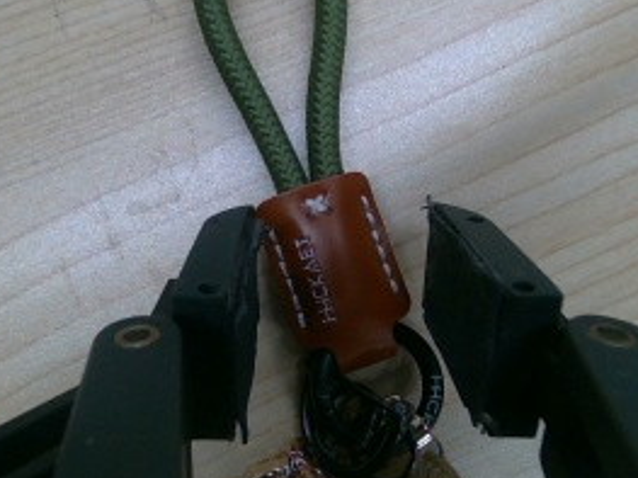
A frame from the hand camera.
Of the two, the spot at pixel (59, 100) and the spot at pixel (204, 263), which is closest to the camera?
The spot at pixel (204, 263)

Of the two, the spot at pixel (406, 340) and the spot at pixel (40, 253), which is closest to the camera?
The spot at pixel (406, 340)

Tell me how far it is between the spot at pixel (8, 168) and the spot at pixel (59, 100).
1.9 centimetres

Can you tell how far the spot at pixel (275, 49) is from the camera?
11.8 centimetres

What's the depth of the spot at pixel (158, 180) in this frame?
11.7 centimetres

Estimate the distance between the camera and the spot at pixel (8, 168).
11.5 centimetres

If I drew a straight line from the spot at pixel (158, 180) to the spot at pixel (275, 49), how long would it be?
4.0 centimetres

